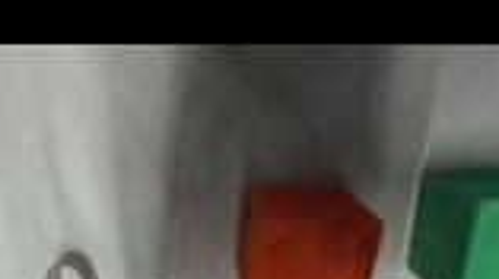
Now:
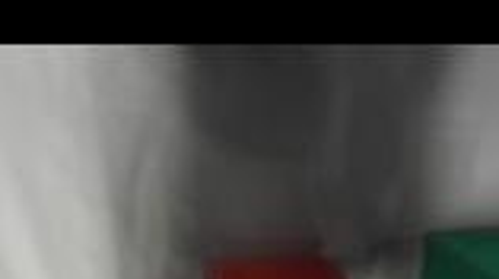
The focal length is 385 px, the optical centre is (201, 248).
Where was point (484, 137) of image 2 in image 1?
[468, 92]
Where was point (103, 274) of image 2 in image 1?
[150, 205]
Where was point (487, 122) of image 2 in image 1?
[471, 79]
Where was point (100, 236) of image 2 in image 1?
[150, 172]
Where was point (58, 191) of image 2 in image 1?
[118, 132]
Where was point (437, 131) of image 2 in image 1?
[431, 86]
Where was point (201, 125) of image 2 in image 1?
[241, 77]
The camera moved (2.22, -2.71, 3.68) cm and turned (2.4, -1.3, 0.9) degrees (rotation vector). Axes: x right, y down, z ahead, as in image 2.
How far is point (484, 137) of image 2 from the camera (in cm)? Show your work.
In image 1: (468, 92)
Lens distortion: small
With the camera's turn undone = (468, 92) rotated by (-2.4, 1.3, -0.9) degrees = (474, 104)
Disparity in y = 104 - 137 = -33 px
Pixels from centre = 104 - 248 = -144 px
Depth = (focal length × move down - pixels from centre × move ahead) / disparity = (385 × (-2.71) - (-144) × 3.68) / (-33) = (-1043.35 - (-529.92)) / (-33) = -513.43 / (-33) = 15.6 cm
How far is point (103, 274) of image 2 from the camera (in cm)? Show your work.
In image 1: (150, 205)
Lens distortion: small
With the camera's turn undone = (150, 205) rotated by (-2.4, 1.3, -0.9) degrees = (159, 222)
Disparity in x = 159 - 103 = 56 px
Pixels from centre = 159 - 201 = -42 px
Depth = (focal length × move right - pixels from centre × move ahead) / disparity = (385 × 2.22 - (-42) × 3.68) / 56 = (854.7 - (-154.56)) / 56 = 1009.26 / 56 = 18.0 cm
